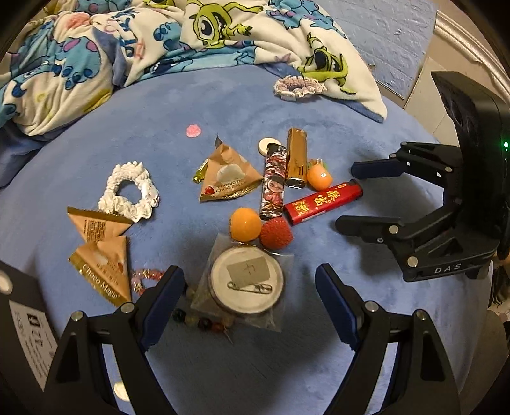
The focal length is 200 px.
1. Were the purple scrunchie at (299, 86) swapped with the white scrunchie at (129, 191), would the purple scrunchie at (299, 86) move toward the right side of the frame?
no
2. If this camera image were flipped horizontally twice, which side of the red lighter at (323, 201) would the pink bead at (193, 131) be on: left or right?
left
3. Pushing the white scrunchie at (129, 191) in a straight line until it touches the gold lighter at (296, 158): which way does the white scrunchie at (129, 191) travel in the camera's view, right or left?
right
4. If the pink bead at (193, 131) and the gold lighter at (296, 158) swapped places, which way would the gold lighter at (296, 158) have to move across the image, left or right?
left
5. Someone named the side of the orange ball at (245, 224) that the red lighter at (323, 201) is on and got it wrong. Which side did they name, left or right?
left
